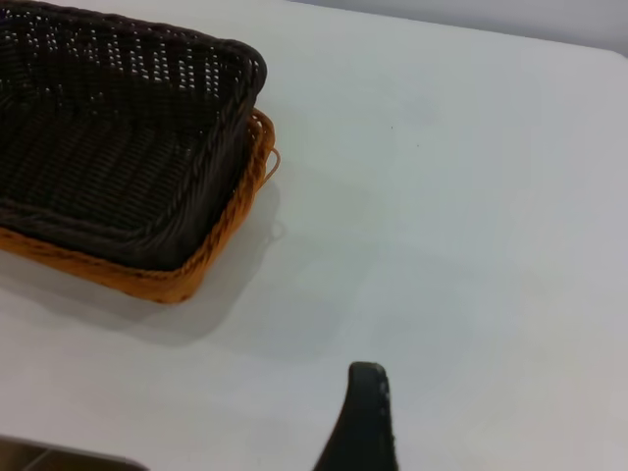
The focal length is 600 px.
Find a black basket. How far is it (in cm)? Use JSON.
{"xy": [108, 147], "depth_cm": 58.5}
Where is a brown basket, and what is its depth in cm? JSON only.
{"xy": [206, 260], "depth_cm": 45.9}
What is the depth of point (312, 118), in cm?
65.2
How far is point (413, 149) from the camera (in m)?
0.634
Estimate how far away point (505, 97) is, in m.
0.685
